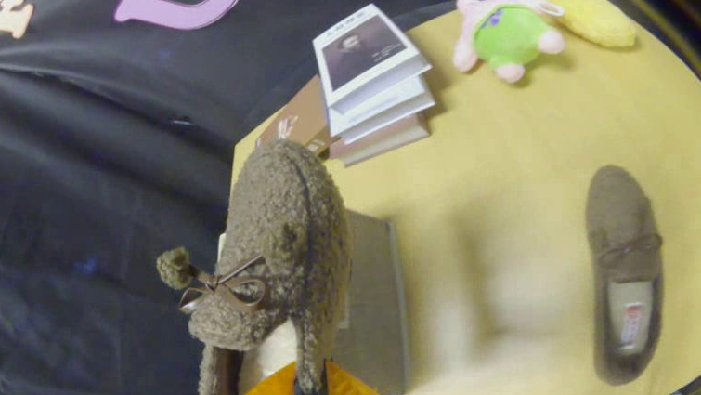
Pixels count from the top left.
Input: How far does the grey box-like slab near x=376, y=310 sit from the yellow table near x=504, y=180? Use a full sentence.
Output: Taking depth into account, the yellow table near x=504, y=180 and the grey box-like slab near x=376, y=310 are 0.25 metres apart.
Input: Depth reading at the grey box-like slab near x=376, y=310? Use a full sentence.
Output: In this image, the depth of the grey box-like slab near x=376, y=310 is roughly 0.32 metres.
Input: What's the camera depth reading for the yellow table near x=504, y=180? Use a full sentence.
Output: The yellow table near x=504, y=180 is at a depth of 0.36 metres.
